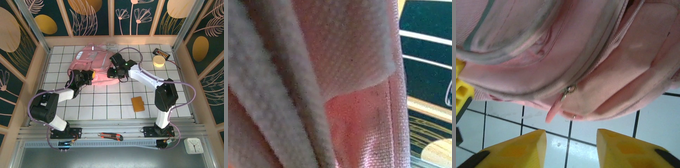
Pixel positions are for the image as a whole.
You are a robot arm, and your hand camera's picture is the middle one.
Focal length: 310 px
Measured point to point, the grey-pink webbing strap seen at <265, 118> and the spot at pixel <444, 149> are 786 mm apart.
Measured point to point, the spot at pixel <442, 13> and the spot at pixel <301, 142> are 468 mm apart.
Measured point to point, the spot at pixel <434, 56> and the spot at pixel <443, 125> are 214 mm apart.
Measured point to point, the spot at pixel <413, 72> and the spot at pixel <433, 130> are 199 mm apart.
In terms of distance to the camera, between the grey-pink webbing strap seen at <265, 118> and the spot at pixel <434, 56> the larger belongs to the spot at pixel <434, 56>.
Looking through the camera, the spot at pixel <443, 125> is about 710 mm away.
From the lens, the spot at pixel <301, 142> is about 70 mm away.
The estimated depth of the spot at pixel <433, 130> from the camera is 742 mm.
